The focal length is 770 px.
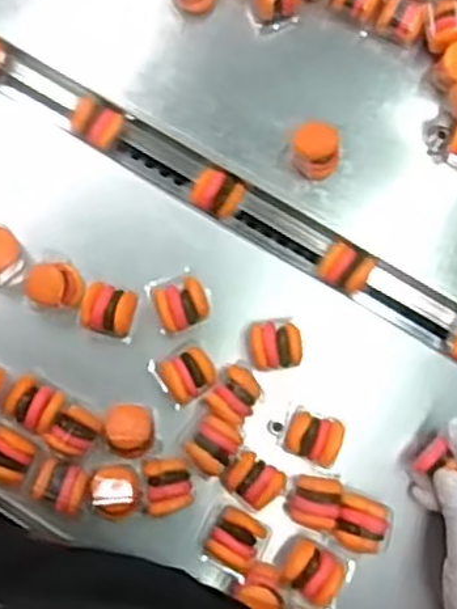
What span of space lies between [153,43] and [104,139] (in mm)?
88

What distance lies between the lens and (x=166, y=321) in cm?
48.9

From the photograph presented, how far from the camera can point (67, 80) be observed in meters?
0.54

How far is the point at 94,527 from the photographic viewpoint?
0.49 m

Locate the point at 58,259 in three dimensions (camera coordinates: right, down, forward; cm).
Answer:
(-11.2, -2.9, 49.7)

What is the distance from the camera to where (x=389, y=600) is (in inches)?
19.28

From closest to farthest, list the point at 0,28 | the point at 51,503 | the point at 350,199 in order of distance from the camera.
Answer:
1. the point at 51,503
2. the point at 0,28
3. the point at 350,199

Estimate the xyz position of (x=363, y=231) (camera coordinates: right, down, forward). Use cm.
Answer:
(10.1, -5.6, 58.4)

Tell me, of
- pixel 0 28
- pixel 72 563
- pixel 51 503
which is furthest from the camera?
pixel 0 28

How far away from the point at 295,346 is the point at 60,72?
255mm

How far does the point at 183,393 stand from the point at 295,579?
128mm

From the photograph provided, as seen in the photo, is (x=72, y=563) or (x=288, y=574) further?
(x=288, y=574)

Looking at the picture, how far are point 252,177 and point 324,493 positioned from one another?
8.31 inches

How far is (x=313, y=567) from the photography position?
47.8cm

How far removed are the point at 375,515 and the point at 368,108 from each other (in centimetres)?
28.5

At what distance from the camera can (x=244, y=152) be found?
532 millimetres

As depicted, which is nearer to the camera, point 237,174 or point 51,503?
point 51,503

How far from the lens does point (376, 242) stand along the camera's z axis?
57.9 cm

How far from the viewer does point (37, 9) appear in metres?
0.53

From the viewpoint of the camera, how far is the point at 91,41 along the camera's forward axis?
1.782 ft

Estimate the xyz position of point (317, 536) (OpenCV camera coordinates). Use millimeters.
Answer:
(55, 145, 499)

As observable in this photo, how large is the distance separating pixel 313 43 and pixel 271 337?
0.737 ft
